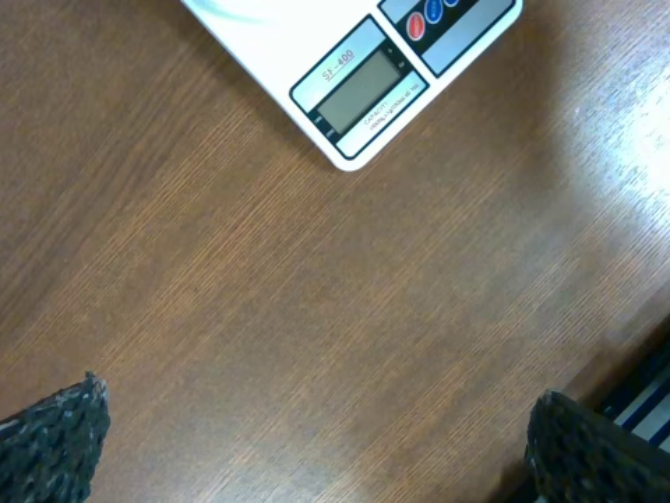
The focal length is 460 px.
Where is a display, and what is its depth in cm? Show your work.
Position in the image: (348, 104)
Endpoints: (328, 122), (390, 62)
Size in pixels = √((390 − 328)² + (122 − 62)²) = 86 px
Actual size ≈ 5.2 cm
Distance from the camera = focal length × actual size ÷ size in pixels = 460 × 5.2 ÷ 86 = 27.8 cm
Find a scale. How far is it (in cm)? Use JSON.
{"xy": [351, 60], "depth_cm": 26.8}
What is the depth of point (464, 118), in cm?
29.1
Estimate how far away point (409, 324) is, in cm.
29.9
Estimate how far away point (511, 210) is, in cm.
29.6
